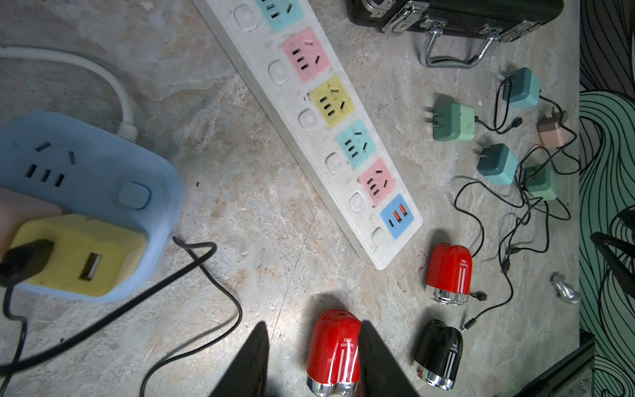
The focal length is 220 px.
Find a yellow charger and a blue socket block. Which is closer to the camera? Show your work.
Yellow charger: at (98, 250), depth ≈ 10.7 cm
Blue socket block: at (499, 161), depth ≈ 30.7 cm
Depths: 10.7 < 30.7
Closer: yellow charger
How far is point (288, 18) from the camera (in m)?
0.185
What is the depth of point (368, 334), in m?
0.081
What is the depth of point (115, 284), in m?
0.112
